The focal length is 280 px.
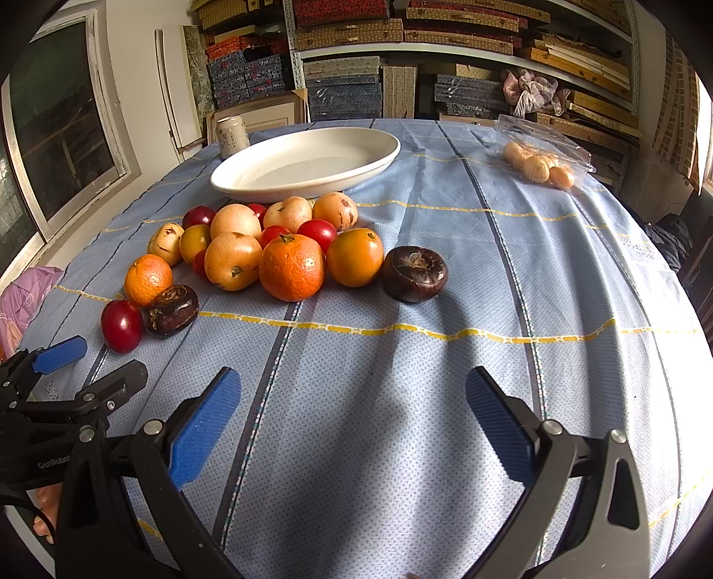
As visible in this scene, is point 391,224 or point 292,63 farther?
point 292,63

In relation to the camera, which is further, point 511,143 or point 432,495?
point 511,143

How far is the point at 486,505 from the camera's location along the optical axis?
0.278 ft

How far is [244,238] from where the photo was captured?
181 mm

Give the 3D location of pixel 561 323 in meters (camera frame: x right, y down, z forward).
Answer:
(0.147, 0.021, 0.150)

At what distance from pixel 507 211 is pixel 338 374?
243 mm

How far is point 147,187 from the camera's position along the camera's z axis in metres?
1.056

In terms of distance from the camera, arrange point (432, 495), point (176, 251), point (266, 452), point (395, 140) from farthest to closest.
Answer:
point (395, 140) > point (176, 251) > point (266, 452) > point (432, 495)

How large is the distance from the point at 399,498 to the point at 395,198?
0.874ft

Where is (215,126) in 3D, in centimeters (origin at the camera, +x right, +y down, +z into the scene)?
(-27.7, -33.7, 42.9)

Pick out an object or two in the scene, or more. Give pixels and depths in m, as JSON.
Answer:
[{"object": "tablecloth", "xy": [401, 401], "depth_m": 0.129}]

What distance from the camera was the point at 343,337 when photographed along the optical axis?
162mm

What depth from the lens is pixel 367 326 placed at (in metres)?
0.166

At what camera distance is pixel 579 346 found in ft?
0.445

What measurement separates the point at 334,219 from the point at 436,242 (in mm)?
88

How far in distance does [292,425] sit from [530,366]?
0.457 ft

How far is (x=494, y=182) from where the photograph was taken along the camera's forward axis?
0.303m

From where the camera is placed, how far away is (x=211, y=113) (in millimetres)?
1230
